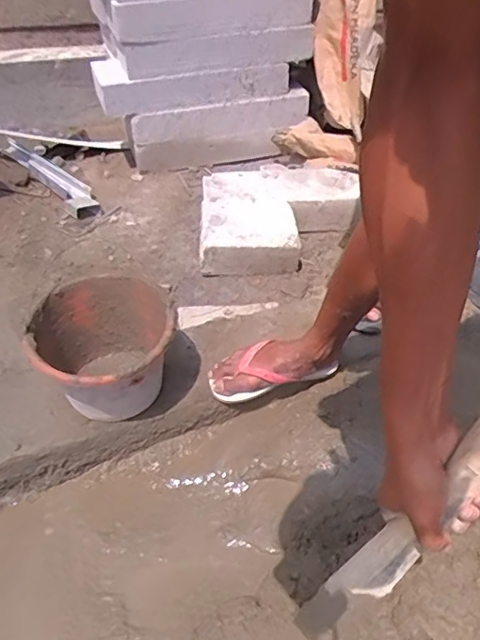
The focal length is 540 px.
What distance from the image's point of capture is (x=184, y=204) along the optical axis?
5.330 feet

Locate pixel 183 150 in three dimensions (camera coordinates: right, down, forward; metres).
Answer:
(-0.178, -0.535, 1.744)

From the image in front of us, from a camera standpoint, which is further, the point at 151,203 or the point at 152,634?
the point at 151,203

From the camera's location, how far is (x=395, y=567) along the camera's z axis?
0.486 meters

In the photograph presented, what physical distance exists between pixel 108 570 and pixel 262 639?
0.861 ft

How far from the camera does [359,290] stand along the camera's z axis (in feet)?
2.528

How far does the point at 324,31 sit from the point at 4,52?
3.540 ft

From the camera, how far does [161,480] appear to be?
0.922m

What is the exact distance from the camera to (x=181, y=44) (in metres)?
1.577

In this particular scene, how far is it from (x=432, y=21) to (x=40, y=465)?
814mm

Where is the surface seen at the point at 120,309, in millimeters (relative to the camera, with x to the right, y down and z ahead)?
(-210, -18, 970)

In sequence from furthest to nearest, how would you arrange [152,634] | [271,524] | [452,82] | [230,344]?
[230,344], [271,524], [152,634], [452,82]

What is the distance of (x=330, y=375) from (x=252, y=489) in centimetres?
26.4

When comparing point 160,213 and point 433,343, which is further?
point 160,213

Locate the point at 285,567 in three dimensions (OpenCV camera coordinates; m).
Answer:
(0.065, 0.354, 0.753)

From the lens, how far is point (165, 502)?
89.4cm

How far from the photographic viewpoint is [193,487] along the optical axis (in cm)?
90.5

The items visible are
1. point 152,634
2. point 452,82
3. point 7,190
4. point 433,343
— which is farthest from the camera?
point 7,190

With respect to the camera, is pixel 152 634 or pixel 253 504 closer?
pixel 152 634

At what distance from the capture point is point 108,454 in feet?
2.982

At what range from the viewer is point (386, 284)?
1.225 ft

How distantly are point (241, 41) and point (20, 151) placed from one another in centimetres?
76.1

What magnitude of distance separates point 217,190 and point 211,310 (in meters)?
0.416
